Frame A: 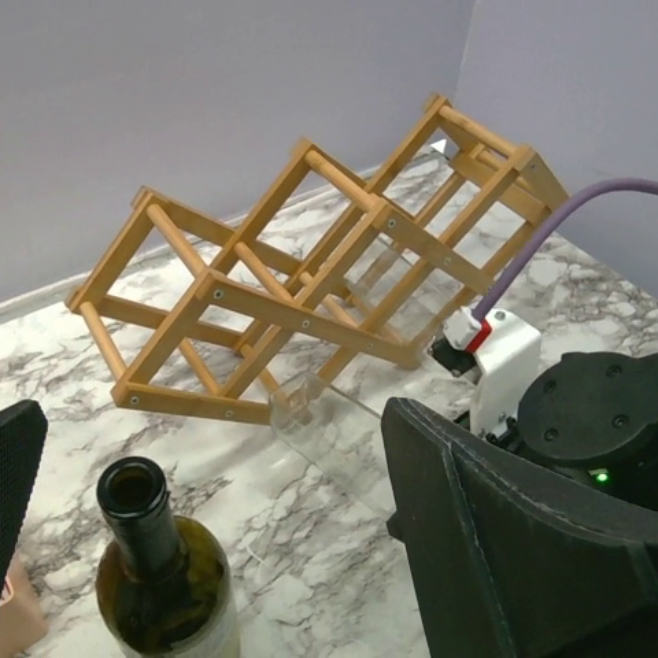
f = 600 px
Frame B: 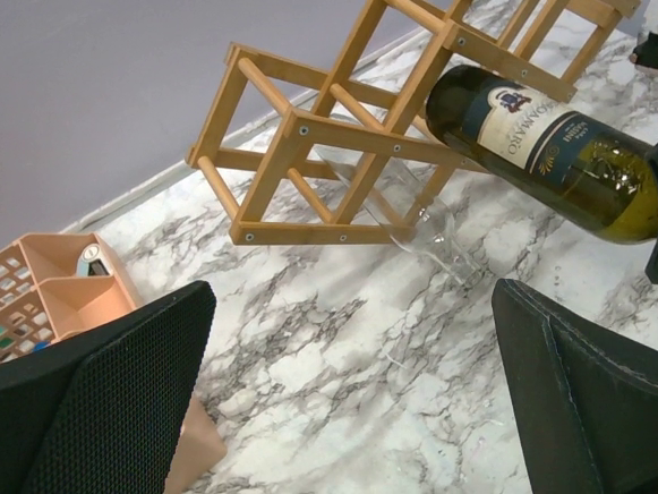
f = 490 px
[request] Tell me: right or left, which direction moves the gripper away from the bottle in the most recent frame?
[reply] left
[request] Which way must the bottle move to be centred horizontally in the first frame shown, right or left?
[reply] right
